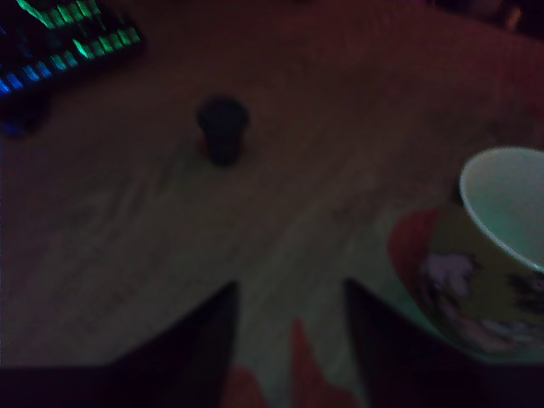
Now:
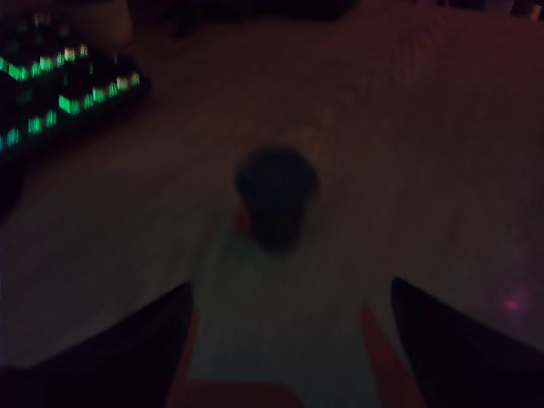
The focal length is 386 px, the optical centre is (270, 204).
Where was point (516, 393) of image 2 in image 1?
on the gripper
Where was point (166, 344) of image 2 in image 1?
on the gripper
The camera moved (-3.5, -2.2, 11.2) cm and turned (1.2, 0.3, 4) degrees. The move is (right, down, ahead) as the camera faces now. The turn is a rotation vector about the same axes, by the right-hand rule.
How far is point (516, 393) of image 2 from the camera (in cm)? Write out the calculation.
In image 1: it moves with the camera, so can't triangulate
Estimated depth: about 7.1 cm
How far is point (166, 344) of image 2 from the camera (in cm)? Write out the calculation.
In image 1: it moves with the camera, so can't triangulate
Estimated depth: about 10.9 cm
